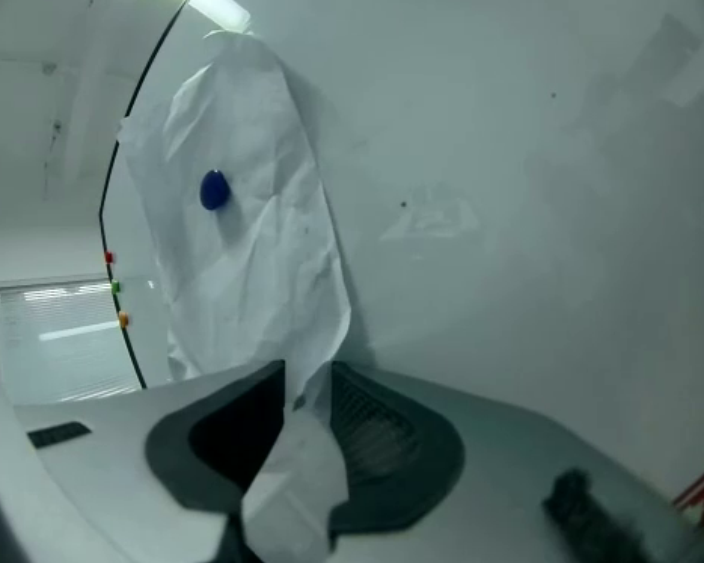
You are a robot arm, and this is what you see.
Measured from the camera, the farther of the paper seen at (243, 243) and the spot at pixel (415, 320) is the paper seen at (243, 243).
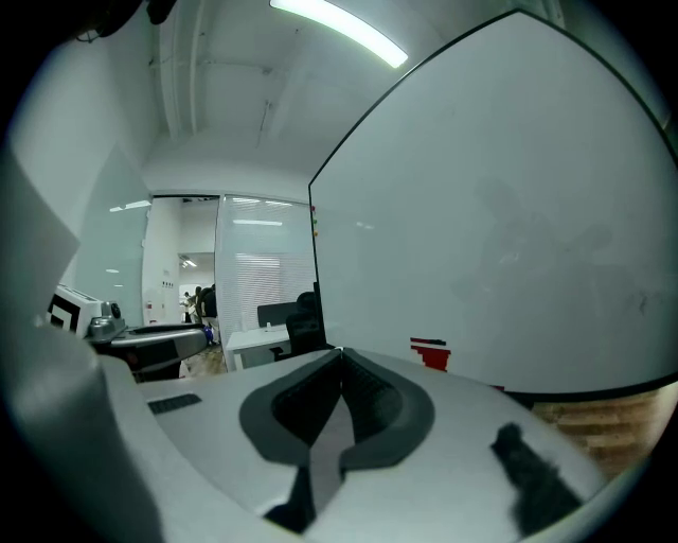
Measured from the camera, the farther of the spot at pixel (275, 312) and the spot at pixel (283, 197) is the spot at pixel (283, 197).
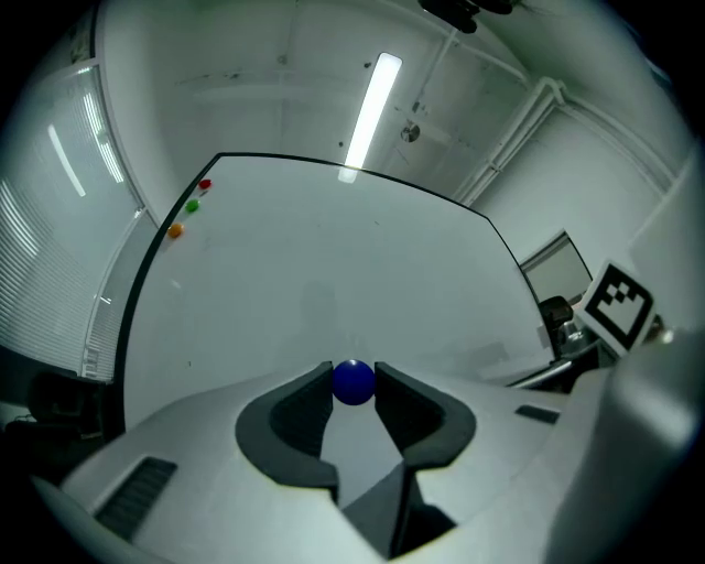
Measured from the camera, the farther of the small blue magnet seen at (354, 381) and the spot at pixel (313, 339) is the spot at pixel (313, 339).
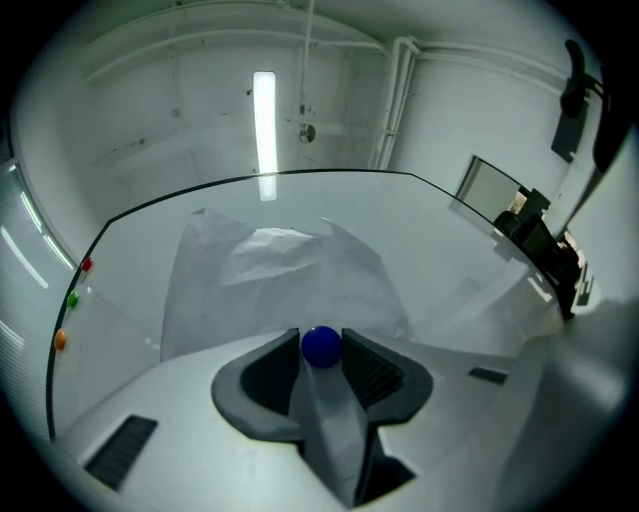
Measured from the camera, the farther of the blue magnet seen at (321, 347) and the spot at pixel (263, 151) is the spot at pixel (263, 151).
